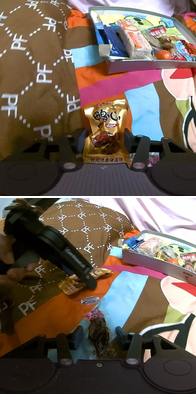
deeper of the shallow grey box at x=151, y=66 and the gold snack packet at x=105, y=119: the shallow grey box
the orange-and-white bar at x=135, y=38 camera range: 181 mm
Distance (the tangerine at x=163, y=54, the colourful cartoon bedsheet at x=143, y=103): 114 mm
the colourful cartoon bedsheet at x=143, y=103 camera depth: 182 mm
measured depth of the tangerine at x=163, y=54: 199 mm
the orange-and-white bar at x=135, y=38–the gold snack packet at x=105, y=119 distance: 147 mm
